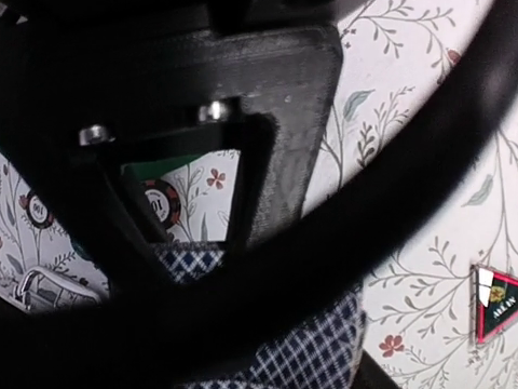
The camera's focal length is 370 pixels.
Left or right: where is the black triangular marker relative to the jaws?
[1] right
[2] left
1
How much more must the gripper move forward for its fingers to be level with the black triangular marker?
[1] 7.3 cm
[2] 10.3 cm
1
